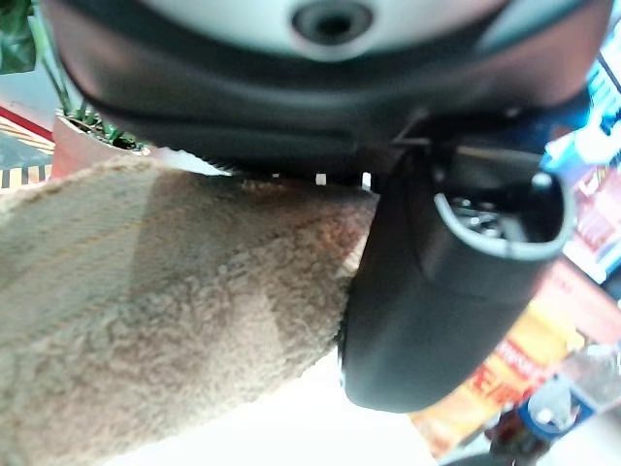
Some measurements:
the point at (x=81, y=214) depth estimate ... 77 mm
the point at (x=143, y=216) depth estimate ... 79 mm
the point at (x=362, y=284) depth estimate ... 79 mm
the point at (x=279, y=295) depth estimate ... 83 mm
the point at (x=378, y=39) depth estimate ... 45 mm
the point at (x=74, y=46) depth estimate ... 43 mm
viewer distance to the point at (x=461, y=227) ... 53 mm
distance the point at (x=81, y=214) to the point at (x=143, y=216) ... 15 mm
